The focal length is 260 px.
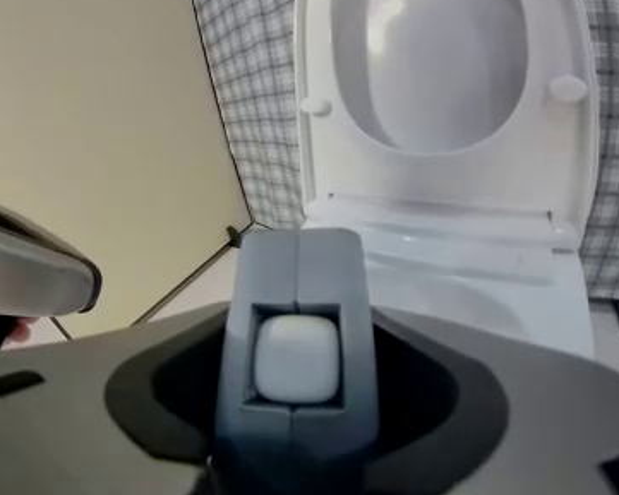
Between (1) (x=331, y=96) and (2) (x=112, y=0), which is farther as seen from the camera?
(2) (x=112, y=0)

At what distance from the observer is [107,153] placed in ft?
2.101

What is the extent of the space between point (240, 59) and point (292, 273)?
2.950 feet

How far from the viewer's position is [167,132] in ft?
2.576

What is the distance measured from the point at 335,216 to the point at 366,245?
72mm

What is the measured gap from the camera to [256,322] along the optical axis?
90 mm

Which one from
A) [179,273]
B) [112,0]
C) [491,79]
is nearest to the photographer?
[491,79]

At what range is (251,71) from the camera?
0.695 meters

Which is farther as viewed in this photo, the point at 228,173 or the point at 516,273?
the point at 228,173

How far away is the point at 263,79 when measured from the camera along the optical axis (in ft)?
2.242

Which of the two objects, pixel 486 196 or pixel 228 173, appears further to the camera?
pixel 228 173

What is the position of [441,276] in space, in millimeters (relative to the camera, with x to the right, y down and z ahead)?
(149, 38, 286)

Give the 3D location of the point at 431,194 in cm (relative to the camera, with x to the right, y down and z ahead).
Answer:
(15.3, -6.1, 30.3)

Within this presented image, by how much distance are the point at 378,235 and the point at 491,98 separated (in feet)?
0.738

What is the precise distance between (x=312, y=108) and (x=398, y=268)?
237mm

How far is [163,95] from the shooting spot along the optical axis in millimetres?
729

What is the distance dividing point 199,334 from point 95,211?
851 mm

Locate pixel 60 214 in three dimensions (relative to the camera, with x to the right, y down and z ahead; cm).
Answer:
(-71.4, -4.8, 57.1)

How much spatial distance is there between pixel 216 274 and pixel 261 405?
3.298 feet

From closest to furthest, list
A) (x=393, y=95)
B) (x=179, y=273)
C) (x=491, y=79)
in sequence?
(x=491, y=79)
(x=393, y=95)
(x=179, y=273)

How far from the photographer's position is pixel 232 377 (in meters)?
0.082

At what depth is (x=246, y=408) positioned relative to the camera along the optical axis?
0.079m

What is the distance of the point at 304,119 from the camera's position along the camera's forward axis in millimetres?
342
